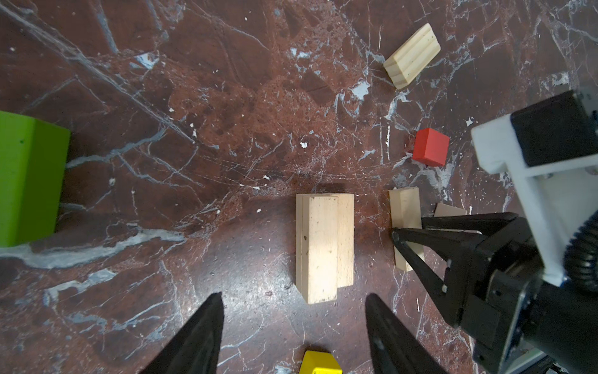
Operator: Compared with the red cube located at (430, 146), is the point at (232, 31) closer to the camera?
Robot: yes
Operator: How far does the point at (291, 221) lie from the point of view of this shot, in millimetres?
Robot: 182mm
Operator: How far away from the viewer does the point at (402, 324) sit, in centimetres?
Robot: 7.5cm
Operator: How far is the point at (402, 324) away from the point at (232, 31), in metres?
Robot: 0.199m
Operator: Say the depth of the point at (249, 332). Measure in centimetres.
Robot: 17.2cm
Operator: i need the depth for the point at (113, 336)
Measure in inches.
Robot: 5.5in
